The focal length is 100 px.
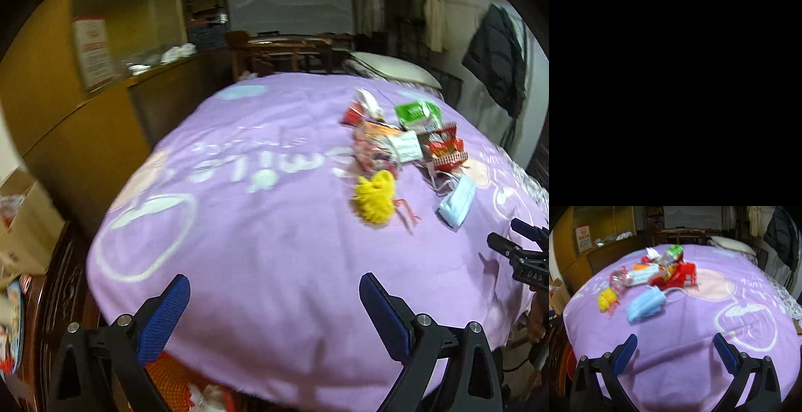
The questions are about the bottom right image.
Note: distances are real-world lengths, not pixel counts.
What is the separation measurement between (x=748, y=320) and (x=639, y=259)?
1.671ft

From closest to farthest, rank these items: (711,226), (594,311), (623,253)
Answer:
(594,311) < (623,253) < (711,226)

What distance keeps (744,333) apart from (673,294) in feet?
0.516

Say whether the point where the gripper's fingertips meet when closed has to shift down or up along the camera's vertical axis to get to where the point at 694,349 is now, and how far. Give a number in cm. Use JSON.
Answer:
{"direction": "down", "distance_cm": 2.0}

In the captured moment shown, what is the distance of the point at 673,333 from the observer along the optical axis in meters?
0.142

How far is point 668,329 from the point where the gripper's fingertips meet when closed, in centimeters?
2.3

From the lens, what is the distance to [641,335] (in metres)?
0.142

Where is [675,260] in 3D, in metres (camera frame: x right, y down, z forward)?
(-0.001, -0.114, 0.219)

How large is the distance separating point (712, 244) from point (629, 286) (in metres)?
1.351

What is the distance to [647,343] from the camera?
0.131m

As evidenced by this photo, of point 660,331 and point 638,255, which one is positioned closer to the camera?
point 660,331

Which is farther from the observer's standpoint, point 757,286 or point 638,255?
point 638,255

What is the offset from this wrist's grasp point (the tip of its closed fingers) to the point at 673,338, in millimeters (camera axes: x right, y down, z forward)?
(-4, 9, 6)

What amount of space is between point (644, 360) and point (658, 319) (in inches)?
2.94

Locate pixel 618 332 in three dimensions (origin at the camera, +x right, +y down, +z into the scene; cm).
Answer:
(-10.2, 4.5, 14.6)

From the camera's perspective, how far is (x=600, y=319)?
0.171 meters

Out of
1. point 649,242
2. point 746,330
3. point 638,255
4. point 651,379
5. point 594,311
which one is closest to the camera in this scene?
point 651,379

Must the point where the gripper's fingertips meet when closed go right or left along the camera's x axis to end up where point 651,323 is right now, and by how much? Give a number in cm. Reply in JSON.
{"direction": "left", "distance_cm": 4.2}

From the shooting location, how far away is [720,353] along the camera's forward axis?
9.0 cm

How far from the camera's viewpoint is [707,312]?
16.6cm

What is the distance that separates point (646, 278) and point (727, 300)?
0.654 ft

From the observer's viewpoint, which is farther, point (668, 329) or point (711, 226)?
point (711, 226)

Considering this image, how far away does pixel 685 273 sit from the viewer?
0.644 ft

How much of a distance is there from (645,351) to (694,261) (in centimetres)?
34.0

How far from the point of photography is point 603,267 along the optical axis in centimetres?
49.8

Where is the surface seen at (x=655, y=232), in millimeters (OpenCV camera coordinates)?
(-274, -976, 989)

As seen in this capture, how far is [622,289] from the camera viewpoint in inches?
8.19
